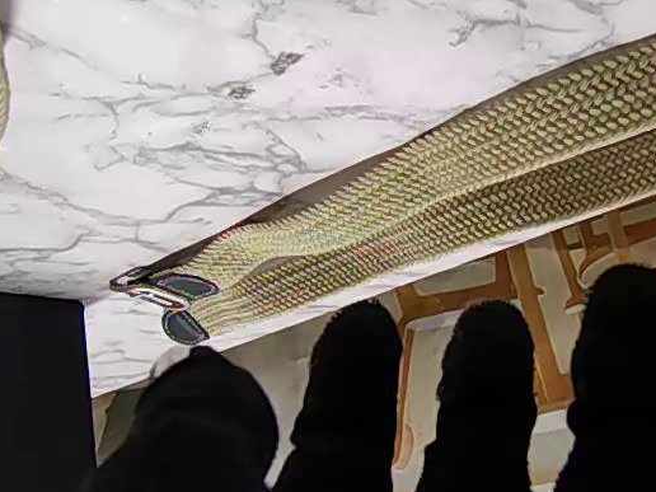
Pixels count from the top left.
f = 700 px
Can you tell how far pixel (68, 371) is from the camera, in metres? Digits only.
0.481
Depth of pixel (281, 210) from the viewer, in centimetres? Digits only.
38.0
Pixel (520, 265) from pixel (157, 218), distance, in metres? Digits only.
0.381
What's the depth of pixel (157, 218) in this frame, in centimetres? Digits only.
38.2
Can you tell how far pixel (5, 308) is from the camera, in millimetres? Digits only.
463
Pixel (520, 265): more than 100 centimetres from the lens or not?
No.
